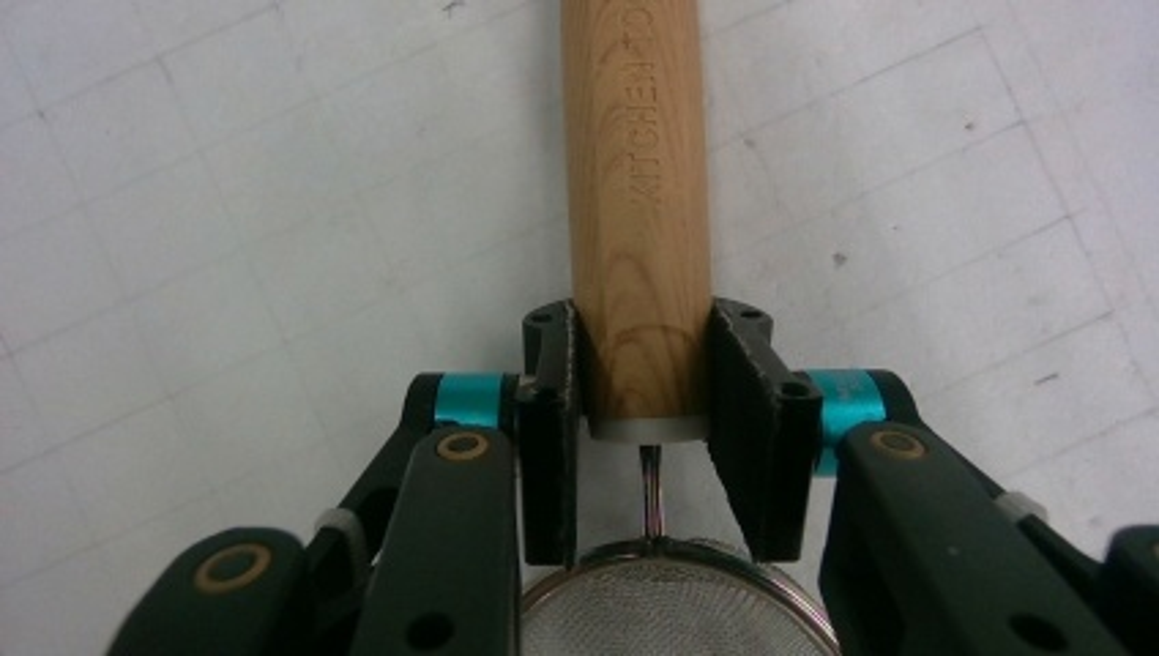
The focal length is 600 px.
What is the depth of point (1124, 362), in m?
0.11
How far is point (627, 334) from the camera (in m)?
0.08
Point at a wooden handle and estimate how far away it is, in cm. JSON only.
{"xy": [632, 88], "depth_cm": 8.3}
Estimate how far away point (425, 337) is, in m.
0.11
